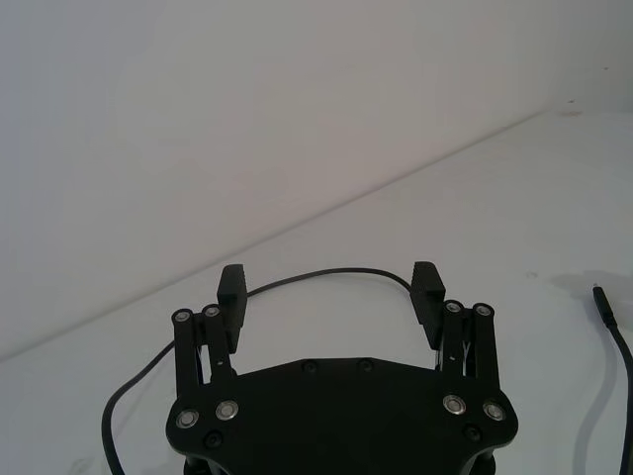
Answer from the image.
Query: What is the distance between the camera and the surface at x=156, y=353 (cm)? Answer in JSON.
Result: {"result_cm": 35.8}
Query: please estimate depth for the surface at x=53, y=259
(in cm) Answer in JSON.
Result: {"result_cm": 35.7}
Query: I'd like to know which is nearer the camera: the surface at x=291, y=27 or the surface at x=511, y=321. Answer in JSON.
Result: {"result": "surface at x=511, y=321"}
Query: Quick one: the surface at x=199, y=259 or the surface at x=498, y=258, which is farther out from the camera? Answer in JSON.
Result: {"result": "surface at x=199, y=259"}
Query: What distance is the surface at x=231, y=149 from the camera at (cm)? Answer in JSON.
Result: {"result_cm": 41.5}
